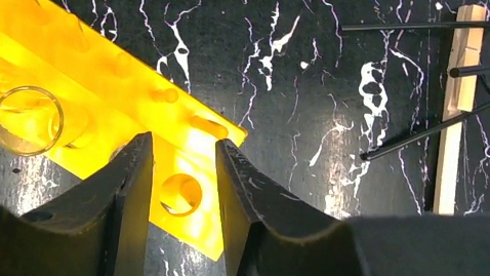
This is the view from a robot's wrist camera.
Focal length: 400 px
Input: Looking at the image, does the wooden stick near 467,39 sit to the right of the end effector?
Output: Yes
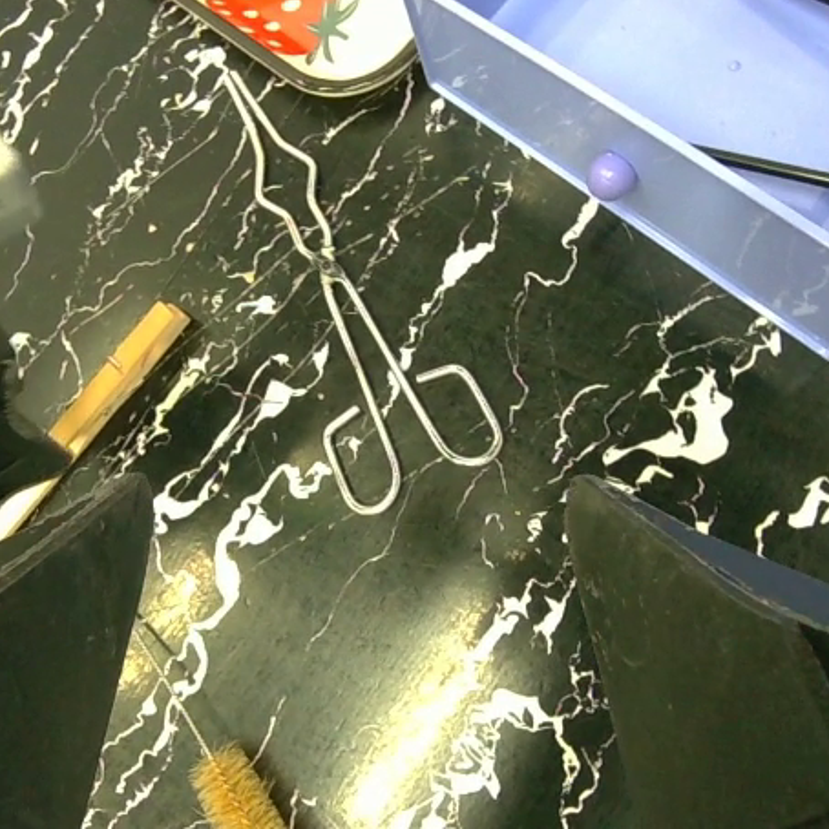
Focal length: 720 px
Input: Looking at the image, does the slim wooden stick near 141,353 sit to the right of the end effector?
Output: No
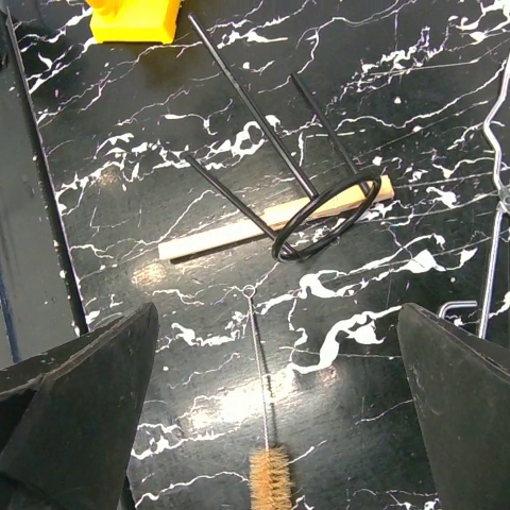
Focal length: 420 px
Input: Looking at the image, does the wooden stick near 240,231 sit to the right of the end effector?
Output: No
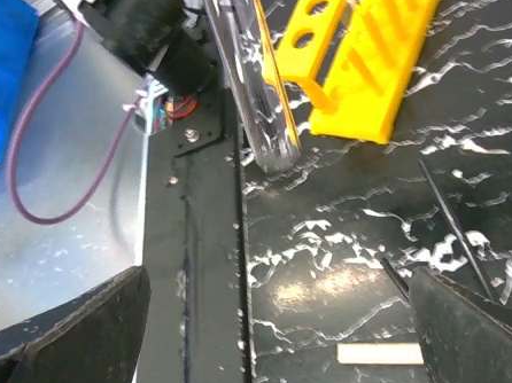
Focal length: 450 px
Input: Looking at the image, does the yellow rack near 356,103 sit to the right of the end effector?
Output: Yes
